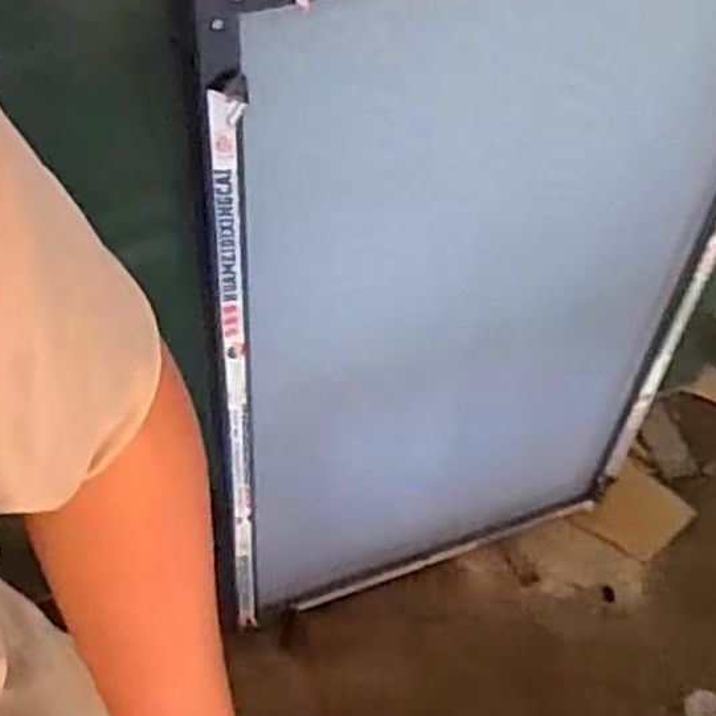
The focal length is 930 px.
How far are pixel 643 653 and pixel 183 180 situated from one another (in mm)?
1157

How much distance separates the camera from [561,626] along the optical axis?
1636 millimetres

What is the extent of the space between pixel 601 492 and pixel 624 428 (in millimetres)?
160

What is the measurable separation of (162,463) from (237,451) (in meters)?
0.738

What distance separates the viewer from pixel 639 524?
174.1 centimetres

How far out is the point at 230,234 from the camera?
91.1cm

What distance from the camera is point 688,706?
1.547m

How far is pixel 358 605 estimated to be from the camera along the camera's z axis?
5.400ft

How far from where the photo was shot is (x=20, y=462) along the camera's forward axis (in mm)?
293

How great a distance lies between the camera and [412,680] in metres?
1.590

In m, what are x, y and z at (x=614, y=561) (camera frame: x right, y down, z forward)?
(0.445, 0.357, 1.699)

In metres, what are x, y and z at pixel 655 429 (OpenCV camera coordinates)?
(0.560, 0.135, 1.844)

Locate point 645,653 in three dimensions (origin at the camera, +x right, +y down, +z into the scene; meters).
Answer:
(0.467, 0.486, 1.603)

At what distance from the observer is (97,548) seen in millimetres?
449

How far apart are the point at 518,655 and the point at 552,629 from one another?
0.077 metres

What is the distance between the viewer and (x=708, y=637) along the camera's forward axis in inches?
64.12

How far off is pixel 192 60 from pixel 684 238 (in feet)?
2.688
